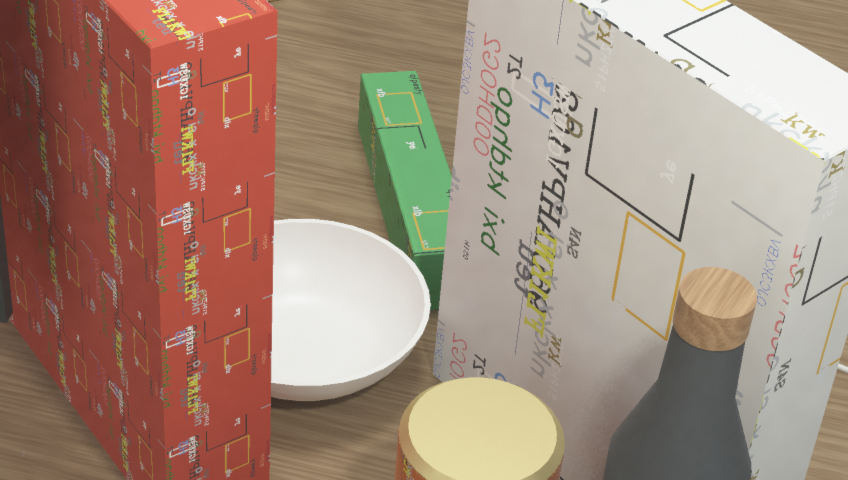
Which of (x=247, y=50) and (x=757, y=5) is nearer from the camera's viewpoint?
(x=247, y=50)

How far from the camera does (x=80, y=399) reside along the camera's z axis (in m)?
0.92

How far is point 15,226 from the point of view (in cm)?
92.0

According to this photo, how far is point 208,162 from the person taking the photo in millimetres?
747

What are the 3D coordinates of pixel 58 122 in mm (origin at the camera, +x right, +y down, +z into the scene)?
(-166, -53, 812)

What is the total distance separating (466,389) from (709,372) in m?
0.15

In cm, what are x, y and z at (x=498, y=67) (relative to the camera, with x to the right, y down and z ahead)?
(3.4, -8.0, 82.6)

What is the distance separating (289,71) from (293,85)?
1.6 cm

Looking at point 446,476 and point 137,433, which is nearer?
point 446,476

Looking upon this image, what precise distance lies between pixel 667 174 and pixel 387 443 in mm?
250

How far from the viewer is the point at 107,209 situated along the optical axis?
795mm

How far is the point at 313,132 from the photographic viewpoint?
1.14 metres

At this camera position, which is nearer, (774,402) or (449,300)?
(774,402)

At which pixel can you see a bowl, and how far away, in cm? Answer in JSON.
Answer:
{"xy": [340, 309], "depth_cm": 100.5}

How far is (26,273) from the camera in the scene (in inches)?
36.64

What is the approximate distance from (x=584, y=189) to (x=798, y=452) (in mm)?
160

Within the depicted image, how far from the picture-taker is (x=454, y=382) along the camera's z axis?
81.5cm

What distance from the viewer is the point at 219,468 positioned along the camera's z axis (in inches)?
34.18
